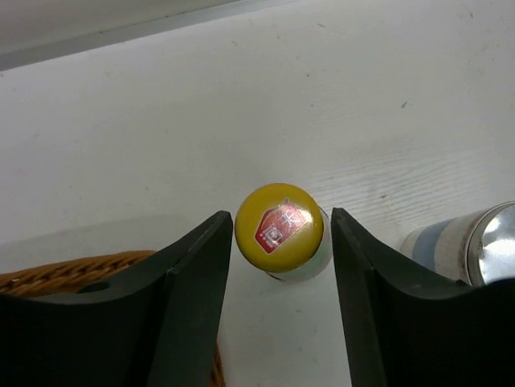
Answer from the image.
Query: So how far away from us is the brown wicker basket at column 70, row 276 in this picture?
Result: 26.0 centimeters
